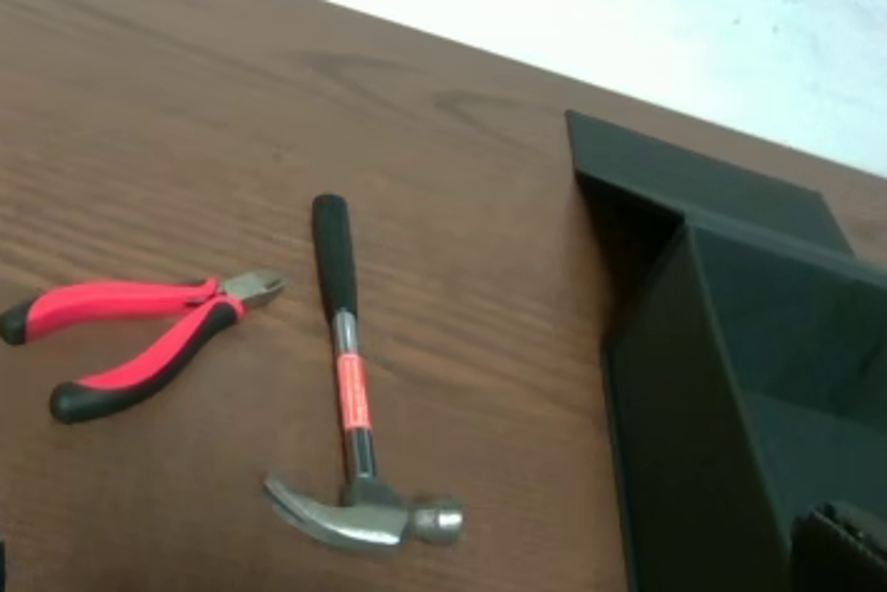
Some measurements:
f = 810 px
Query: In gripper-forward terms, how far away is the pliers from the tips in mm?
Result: 207 mm.
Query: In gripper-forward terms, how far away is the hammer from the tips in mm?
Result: 128 mm.
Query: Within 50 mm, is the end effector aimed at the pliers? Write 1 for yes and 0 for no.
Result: 0
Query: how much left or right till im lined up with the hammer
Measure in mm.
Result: From here, 9 mm to the left.
